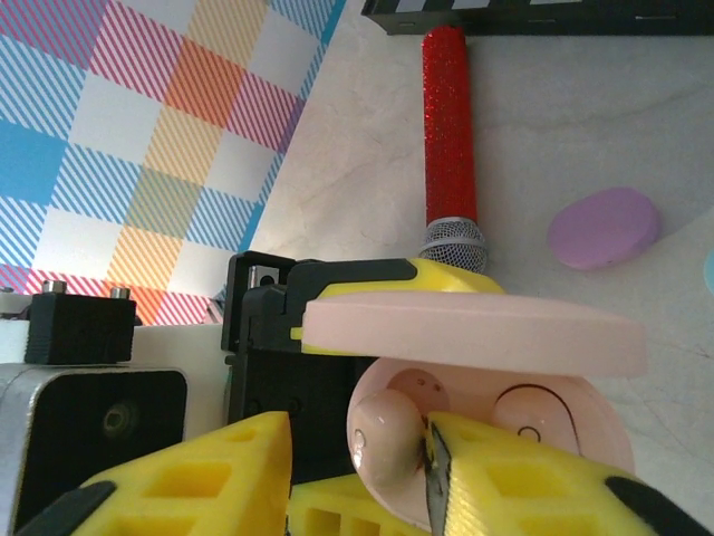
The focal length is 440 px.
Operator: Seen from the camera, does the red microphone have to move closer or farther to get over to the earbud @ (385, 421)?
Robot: closer
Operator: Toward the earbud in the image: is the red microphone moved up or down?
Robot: down
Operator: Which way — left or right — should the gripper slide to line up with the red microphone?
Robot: right
